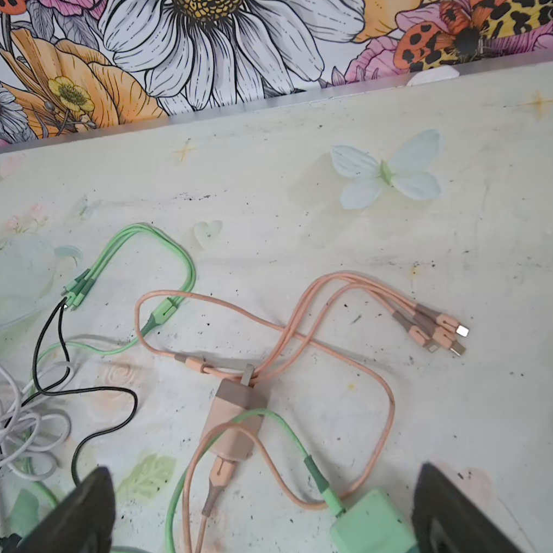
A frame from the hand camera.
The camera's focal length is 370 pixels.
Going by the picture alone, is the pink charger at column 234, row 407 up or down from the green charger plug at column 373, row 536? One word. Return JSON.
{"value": "up"}
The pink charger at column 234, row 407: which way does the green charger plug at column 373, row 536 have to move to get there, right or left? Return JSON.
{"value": "left"}
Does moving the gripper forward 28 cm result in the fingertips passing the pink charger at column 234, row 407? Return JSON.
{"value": true}
